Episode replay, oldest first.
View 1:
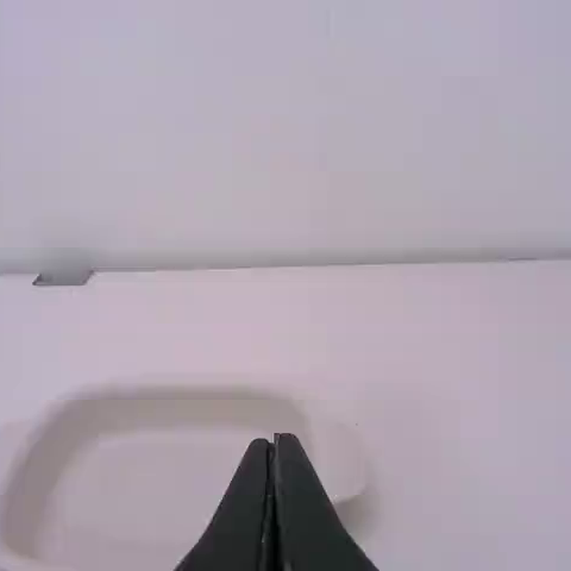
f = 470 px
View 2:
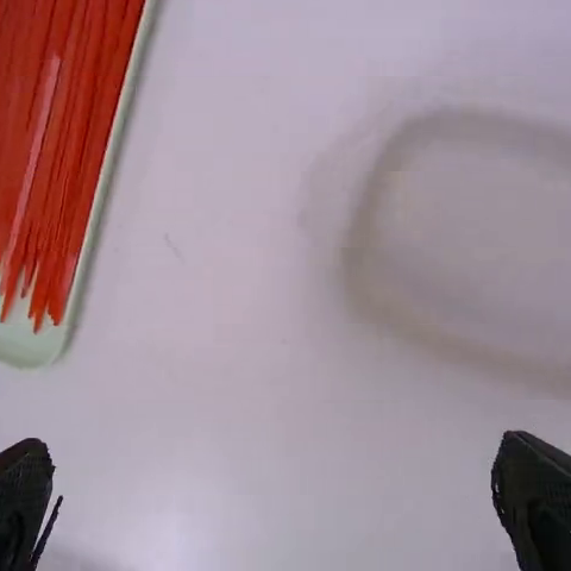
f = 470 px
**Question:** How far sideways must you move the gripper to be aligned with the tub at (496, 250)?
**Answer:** right 0.132 metres

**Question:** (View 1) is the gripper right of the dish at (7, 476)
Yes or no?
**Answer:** yes

